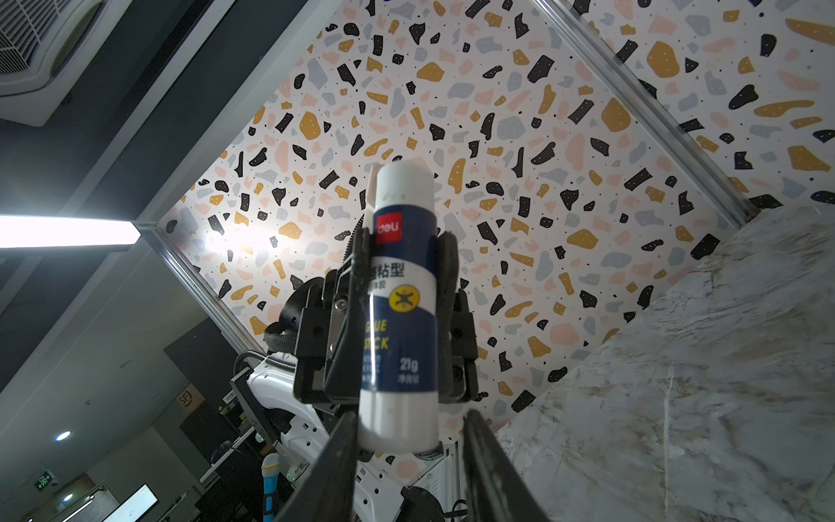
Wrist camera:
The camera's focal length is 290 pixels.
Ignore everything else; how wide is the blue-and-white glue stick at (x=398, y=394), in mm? ~22 mm
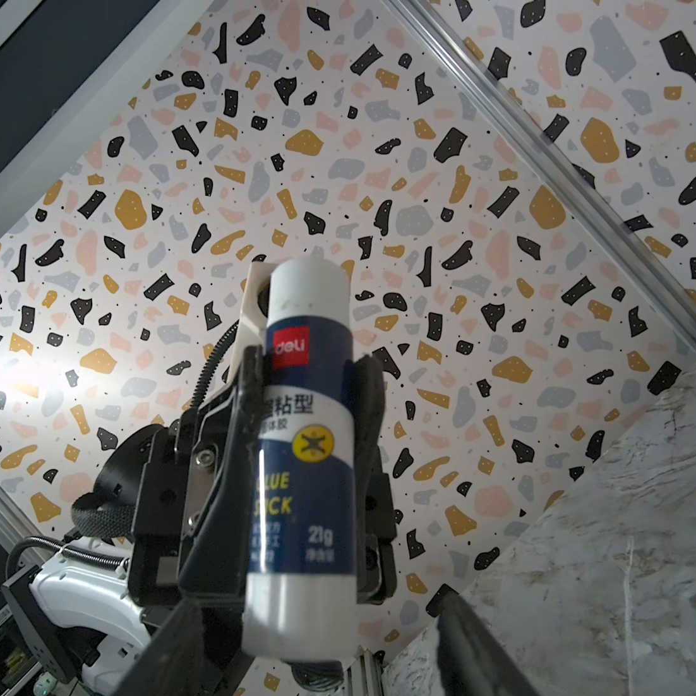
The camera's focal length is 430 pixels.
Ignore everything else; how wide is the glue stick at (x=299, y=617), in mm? ~22 mm
